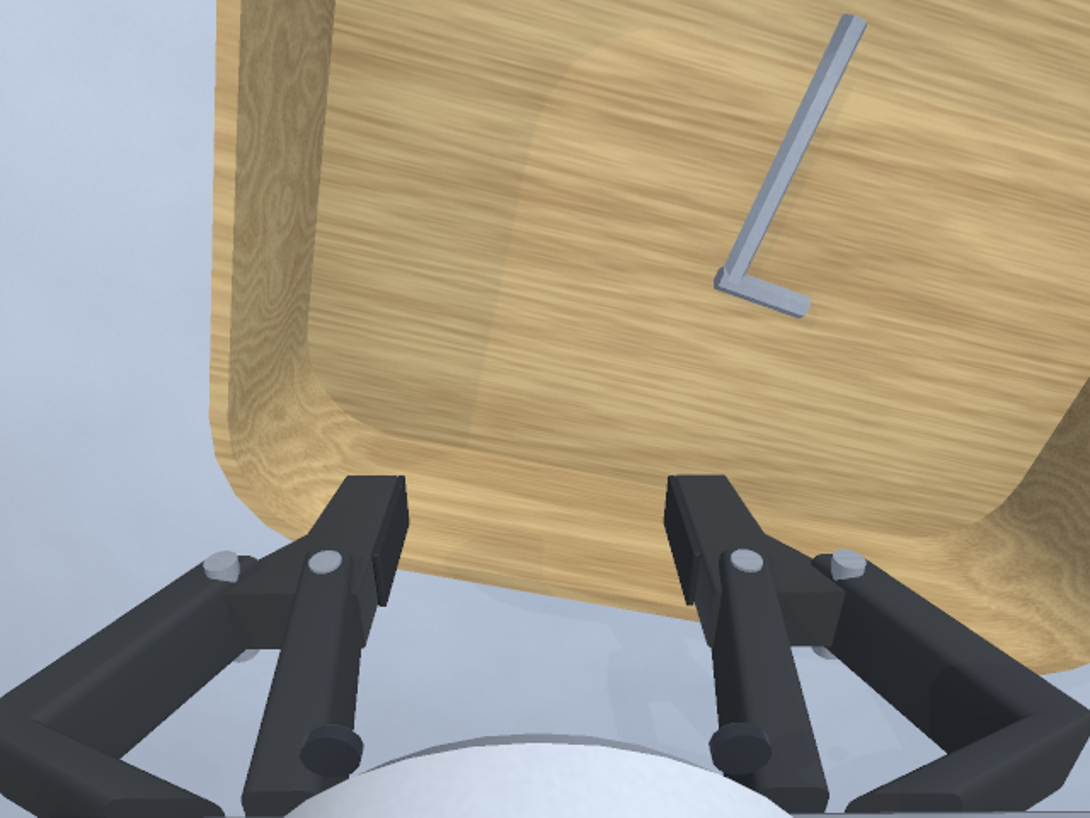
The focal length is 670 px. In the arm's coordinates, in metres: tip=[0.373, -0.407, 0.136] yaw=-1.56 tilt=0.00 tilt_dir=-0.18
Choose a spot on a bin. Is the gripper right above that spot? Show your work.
Bin: pixel (581, 331)
Where the gripper would land: (536, 362)
Gap right in the picture ≈ 0.012 m
Gap up in the picture ≈ 0.010 m
Picture right, in the arm's axes = (cos(yaw), sin(yaw)) = (cos(-1.56), sin(-1.56)) = (0.011, -1.000)
Picture up, in the arm's axes = (-sin(yaw), cos(yaw)) = (1.000, 0.011)
Move = gap right × picture right + gap up × picture up = 0.012 × (0.011, -1.000) + 0.010 × (1.000, 0.011) = (0.010, -0.012) m
Goal = tip + move = (0.373, -0.407) + (0.010, -0.012) = (0.383, -0.419) m
Distance to move = √(0.010² + (-0.012)²) = 0.016 m
Lined up (within 0.02 m)? 0.016 < 0.02, so yes
